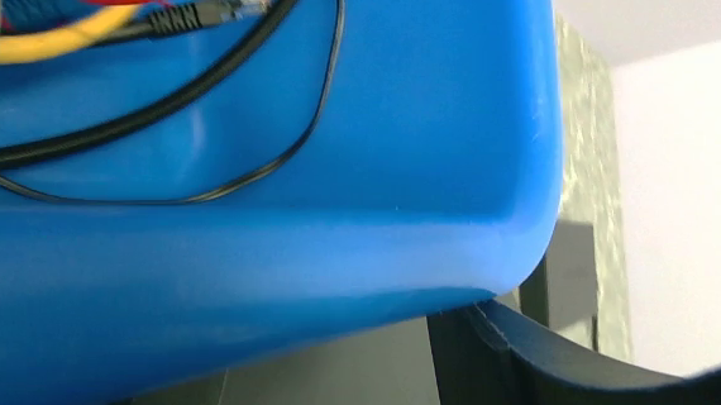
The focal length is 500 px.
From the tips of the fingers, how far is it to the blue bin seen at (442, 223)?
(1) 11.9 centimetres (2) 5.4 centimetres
(2)
